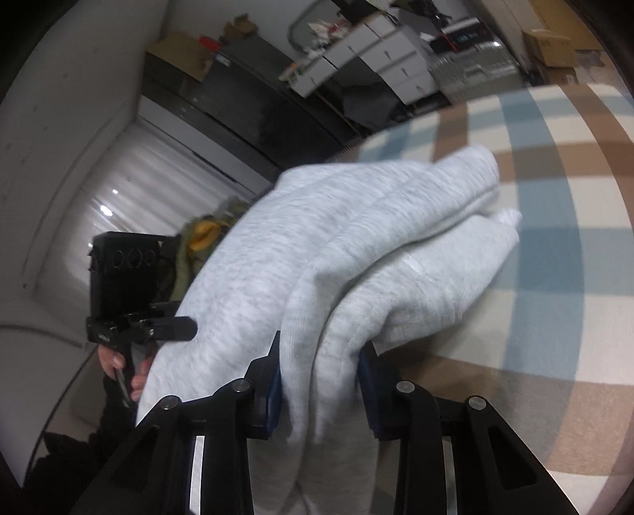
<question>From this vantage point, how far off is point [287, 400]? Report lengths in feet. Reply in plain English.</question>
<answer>Depth: 0.3 ft.</answer>
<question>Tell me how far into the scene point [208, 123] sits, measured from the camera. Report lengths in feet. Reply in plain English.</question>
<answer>Somewhere near 6.8 ft.</answer>
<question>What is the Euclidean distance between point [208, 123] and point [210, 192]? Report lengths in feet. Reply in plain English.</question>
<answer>Roughly 3.3 ft.</answer>
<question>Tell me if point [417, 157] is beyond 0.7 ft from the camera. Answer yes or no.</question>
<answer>yes</answer>
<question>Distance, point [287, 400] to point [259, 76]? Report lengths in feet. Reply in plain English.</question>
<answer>I get 6.9 ft.</answer>
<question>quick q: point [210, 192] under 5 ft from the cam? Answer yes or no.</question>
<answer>no</answer>
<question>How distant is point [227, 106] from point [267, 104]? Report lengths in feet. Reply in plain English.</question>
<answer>Estimated: 1.5 ft.</answer>
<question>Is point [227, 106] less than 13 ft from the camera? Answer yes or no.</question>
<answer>yes</answer>
